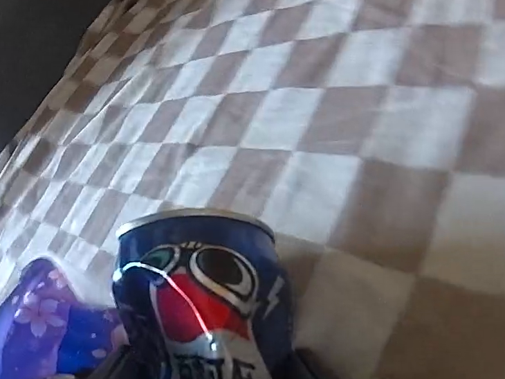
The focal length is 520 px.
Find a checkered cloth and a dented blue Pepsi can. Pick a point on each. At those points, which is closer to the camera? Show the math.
Checkered cloth: pixel (469, 57), depth ≈ 17.5 cm
Dented blue Pepsi can: pixel (204, 301), depth ≈ 12.3 cm
Compare the depths: 12.3 < 17.5
Answer: dented blue Pepsi can
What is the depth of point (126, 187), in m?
0.318
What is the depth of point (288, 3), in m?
0.309
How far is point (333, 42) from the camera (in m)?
0.247
